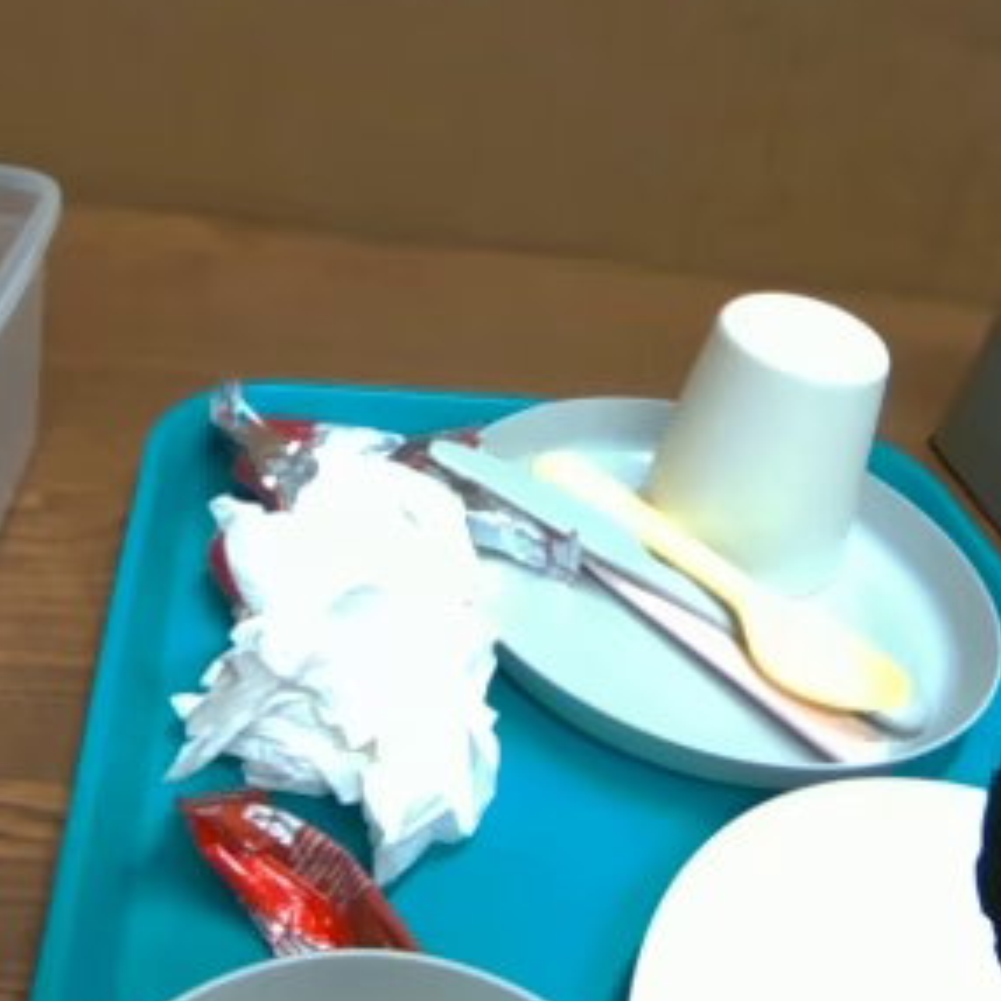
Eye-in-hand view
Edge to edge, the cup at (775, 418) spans 2.5 inches.
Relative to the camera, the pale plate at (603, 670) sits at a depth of 13.4 inches.
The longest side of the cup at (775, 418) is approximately 3.5 inches.
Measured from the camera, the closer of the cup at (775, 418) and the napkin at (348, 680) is the napkin.
